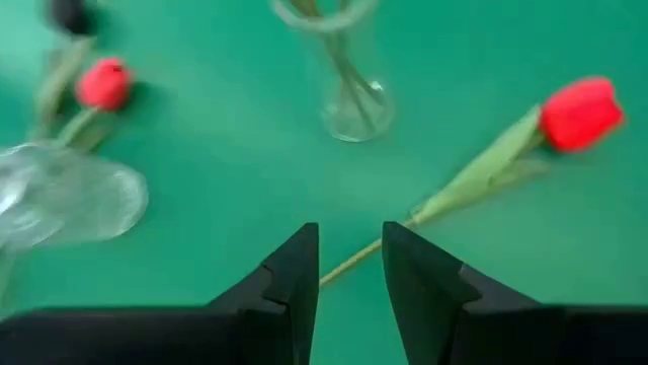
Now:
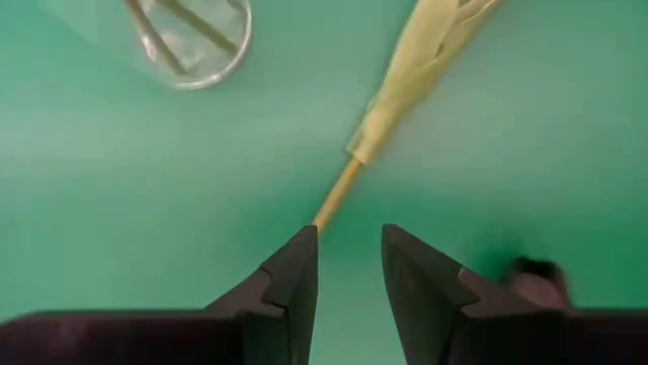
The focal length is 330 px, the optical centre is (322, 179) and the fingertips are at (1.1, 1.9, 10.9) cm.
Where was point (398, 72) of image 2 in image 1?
[463, 179]
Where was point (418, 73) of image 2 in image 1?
[476, 185]
